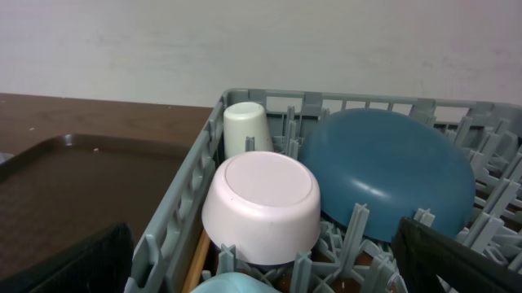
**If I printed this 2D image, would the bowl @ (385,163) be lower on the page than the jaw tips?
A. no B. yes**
A. no

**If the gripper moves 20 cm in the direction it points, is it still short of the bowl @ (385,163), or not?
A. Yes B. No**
B. No

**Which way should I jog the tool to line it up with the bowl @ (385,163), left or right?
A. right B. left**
A. right

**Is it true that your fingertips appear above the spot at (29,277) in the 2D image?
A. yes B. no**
A. yes

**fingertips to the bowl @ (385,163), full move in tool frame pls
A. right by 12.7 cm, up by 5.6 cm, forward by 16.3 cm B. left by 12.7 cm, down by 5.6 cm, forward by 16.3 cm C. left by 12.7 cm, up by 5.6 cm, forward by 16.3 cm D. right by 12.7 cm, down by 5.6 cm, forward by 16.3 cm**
D. right by 12.7 cm, down by 5.6 cm, forward by 16.3 cm

